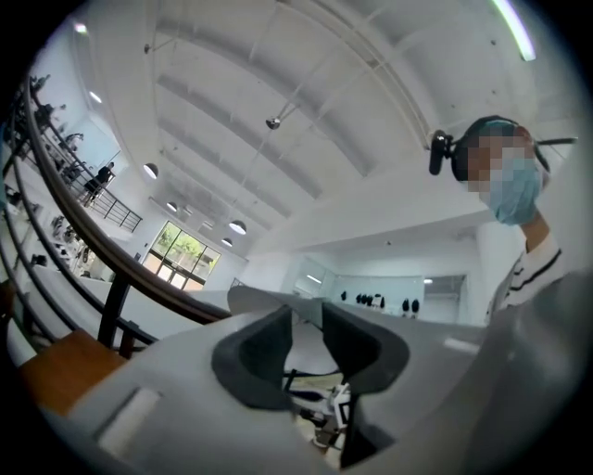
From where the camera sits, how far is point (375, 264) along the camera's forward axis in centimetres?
360.0

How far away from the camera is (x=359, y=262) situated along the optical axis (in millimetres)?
4046

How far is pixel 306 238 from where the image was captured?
316.4 cm

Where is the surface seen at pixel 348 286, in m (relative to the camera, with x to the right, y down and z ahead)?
(1.416, 1.566, 4.034)

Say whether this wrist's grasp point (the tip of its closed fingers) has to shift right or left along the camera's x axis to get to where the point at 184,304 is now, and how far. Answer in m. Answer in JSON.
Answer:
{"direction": "left", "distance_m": 0.411}

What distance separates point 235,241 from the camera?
6532 millimetres

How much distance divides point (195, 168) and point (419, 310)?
792.7 cm

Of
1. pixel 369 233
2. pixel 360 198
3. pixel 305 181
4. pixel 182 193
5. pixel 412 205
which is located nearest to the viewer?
pixel 412 205

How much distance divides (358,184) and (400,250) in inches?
81.48

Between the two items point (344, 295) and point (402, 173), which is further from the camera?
point (344, 295)

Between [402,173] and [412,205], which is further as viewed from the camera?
[402,173]

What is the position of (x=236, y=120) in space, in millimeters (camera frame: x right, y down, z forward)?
(-1606, -2811, 2675)

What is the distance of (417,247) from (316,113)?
12.114 ft

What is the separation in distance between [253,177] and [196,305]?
4429mm

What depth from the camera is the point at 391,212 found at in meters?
1.699

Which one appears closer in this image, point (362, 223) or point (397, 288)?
point (362, 223)

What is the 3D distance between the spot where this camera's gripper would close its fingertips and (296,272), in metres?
3.816

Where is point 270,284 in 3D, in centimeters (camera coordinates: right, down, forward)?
(-94.0, 143.5, 389.3)

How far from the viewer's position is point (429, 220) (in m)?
1.191

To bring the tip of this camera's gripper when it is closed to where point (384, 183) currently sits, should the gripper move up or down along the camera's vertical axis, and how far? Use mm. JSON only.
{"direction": "up", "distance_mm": 935}

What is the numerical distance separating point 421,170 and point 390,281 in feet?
8.836

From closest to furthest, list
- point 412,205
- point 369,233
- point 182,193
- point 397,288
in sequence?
point 412,205, point 369,233, point 397,288, point 182,193

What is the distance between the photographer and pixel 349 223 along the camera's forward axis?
2300 mm

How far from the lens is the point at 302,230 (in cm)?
354.4

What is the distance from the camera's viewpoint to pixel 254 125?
2720 mm

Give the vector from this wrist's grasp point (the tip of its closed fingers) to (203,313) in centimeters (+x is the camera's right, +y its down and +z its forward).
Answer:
(-36.1, 22.5, 29.1)

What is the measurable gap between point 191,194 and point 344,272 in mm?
6902
